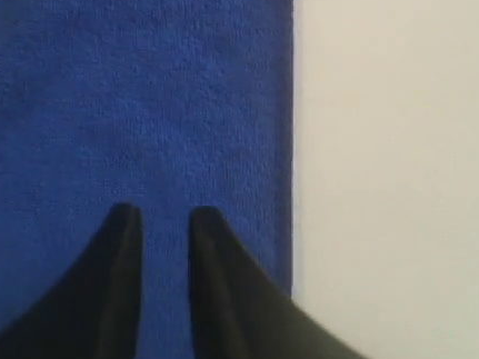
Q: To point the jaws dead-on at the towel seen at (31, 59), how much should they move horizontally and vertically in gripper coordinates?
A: Left 4.2 cm, up 2.2 cm.
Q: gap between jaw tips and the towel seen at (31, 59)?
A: About 8.7 cm.
